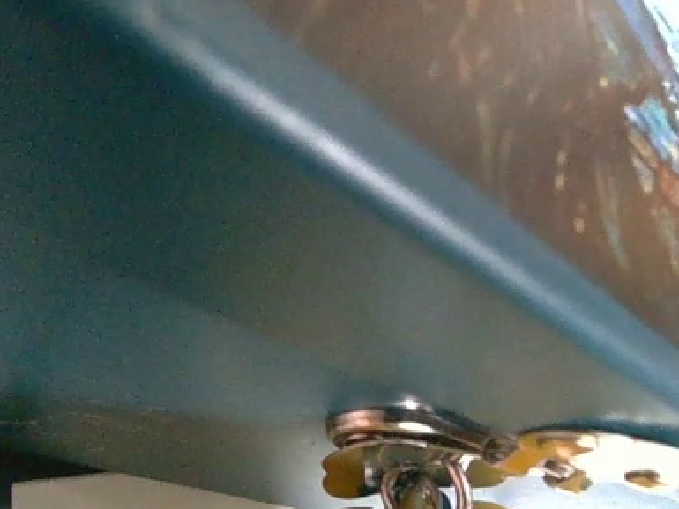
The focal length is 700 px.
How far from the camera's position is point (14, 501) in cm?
8.3

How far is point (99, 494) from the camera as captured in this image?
90 mm

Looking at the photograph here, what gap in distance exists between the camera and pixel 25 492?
8.4 centimetres

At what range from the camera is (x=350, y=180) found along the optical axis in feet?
0.110

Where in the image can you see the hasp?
(582,462)

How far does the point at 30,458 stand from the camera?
0.282ft
